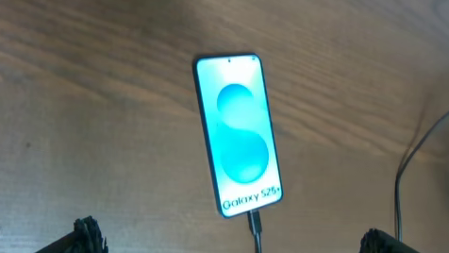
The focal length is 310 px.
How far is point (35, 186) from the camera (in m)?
0.235
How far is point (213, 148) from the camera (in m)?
0.296
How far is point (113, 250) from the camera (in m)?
0.260
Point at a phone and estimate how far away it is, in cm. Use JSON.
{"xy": [227, 75], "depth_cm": 30.4}
